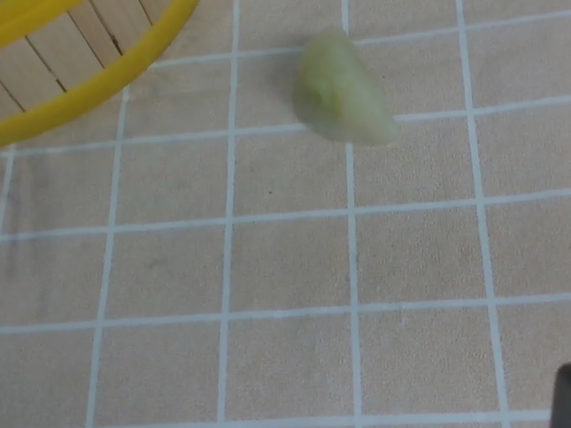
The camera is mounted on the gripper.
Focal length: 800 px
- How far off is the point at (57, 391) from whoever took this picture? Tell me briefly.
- About 29.6 centimeters from the camera.
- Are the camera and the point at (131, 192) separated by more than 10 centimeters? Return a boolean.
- true
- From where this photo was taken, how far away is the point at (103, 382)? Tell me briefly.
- 29.4 centimeters, roughly.
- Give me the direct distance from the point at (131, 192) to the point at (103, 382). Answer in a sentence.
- It comes to 7.9 centimeters.
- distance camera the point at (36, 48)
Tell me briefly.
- Roughly 31.3 centimeters from the viewpoint.
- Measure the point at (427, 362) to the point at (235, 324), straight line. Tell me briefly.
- Just about 7.1 centimeters.
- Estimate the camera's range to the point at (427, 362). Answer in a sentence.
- That's 27.6 centimeters.
